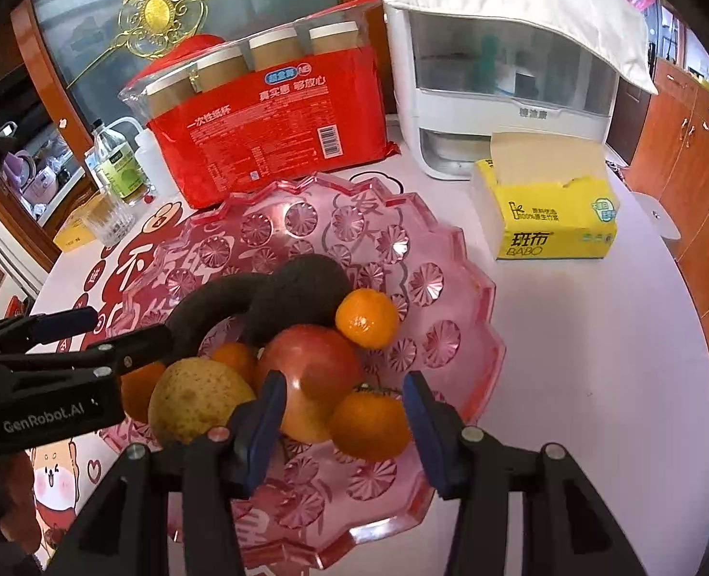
Of the yellow tissue pack at pixel (547, 206) and pixel (196, 519), which is a longer way from the camera? Reply in plain English.
=> The yellow tissue pack at pixel (547, 206) is farther.
What's the camera's distance to pixel (399, 278)? Reply in plain English.
=> 20.4 centimeters, roughly.
which one is more distant pixel (403, 314) or pixel (265, 200)
Reply in plain English.
=> Pixel (265, 200) is further.
Pixel (540, 253) is how far from the camera? Reply in plain English.
=> That's 22.1 centimeters.
Q: distance between pixel (540, 253) and the yellow tissue pack at pixel (547, 206)? Reply in plain English.
=> They're about 4.3 centimeters apart.
does pixel (233, 294) sit further than 30 centimeters away from the lens
=> No
Estimate the distance between the camera and pixel (212, 111). Reply in plain English.
=> Estimated at 25.0 centimeters.
distance pixel (399, 278) and pixel (233, 294)
Reply in plain English.
=> It's about 12.2 centimeters.
